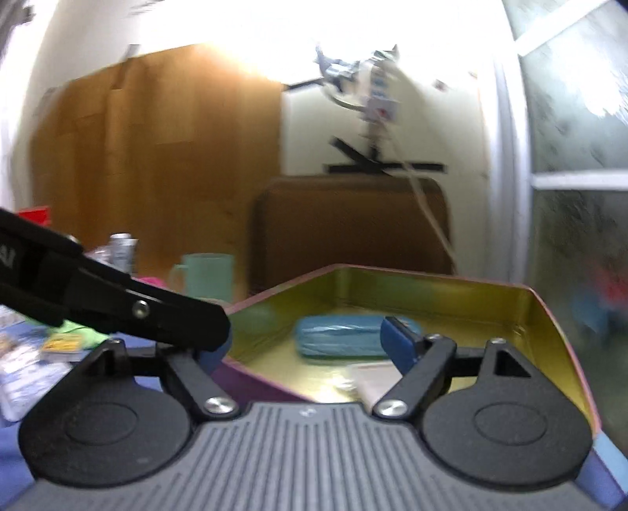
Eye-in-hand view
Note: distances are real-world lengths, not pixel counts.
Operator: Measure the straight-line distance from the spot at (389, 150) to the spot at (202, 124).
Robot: It's about 370 mm.
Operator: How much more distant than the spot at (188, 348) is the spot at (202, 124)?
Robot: Around 438 mm, I think.
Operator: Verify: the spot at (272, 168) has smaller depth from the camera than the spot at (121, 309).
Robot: no
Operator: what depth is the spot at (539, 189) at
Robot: It's about 398 mm away.
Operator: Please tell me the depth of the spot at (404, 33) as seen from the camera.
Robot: Looks like 469 mm.
